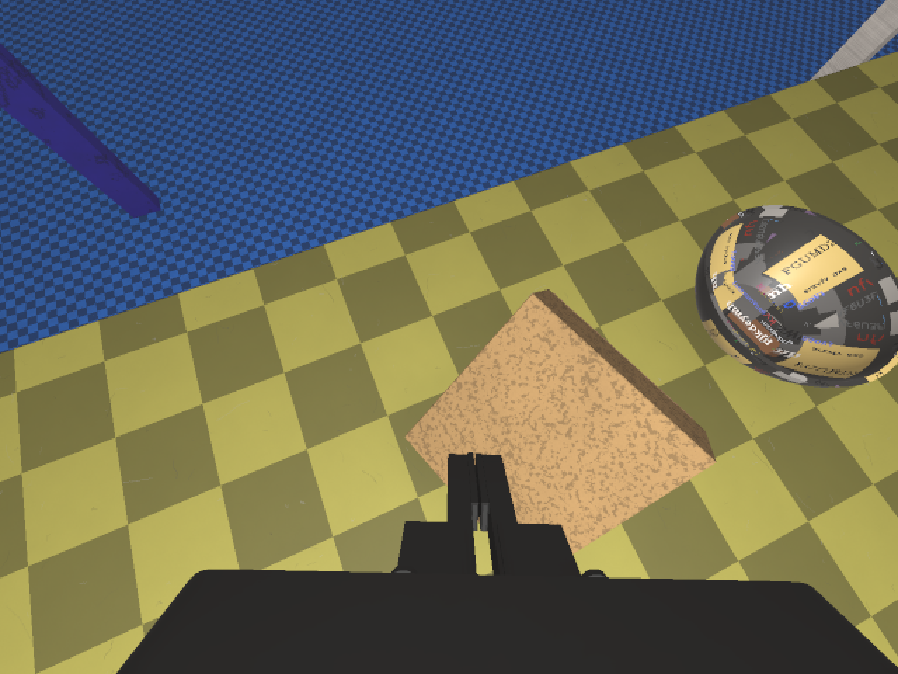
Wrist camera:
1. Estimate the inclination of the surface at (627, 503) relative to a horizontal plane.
Roughly 41°.
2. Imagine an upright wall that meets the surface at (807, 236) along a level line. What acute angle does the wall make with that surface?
Roughly 23°.
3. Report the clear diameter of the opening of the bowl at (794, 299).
Roughly 12.0 cm.
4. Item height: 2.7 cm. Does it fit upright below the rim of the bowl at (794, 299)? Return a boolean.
True
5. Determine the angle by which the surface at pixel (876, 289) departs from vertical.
Roughly 18°.
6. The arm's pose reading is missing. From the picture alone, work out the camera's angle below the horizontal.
Roughly 71°.
